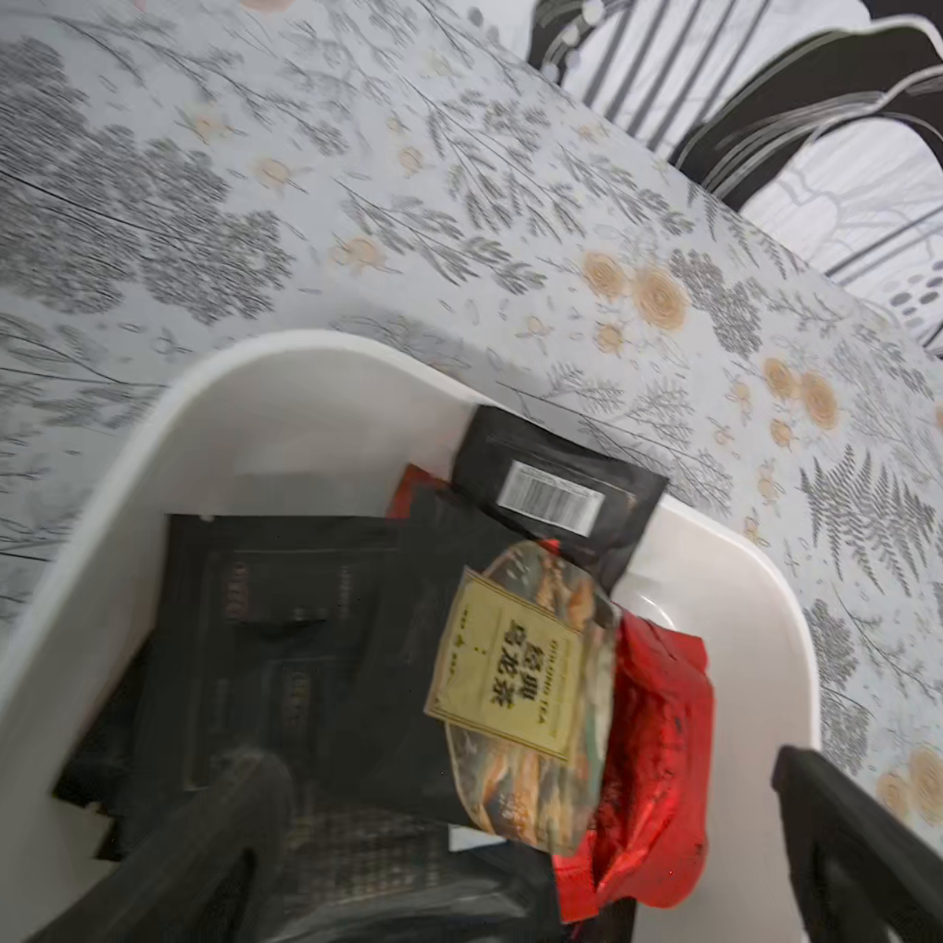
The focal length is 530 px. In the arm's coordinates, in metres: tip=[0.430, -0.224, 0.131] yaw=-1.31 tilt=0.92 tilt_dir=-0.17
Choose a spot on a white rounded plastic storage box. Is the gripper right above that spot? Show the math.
White rounded plastic storage box: pixel (293, 423)
Going straight down, the gripper lands at: (417, 741)
Offset right in the picture ≈ -0.040 m
Offset up in the picture ≈ 0.091 m
Picture right, in the arm's axes = (cos(yaw), sin(yaw)) = (cos(-1.31), sin(-1.31)) = (0.258, -0.966)
Picture up, in the arm's axes = (-sin(yaw), cos(yaw)) = (0.966, 0.258)
Move = offset right · picture right + offset up · picture up = -0.040 · (0.258, -0.966) + 0.091 · (0.966, 0.258) = (0.078, 0.062) m
New position = tip + move = (0.430, -0.224) + (0.078, 0.062) = (0.508, -0.162) m
Distance to move = √(0.078² + 0.062²) = 0.100 m
Lined up (within 0.02 m)? 0.100 ≥ 0.02, so no
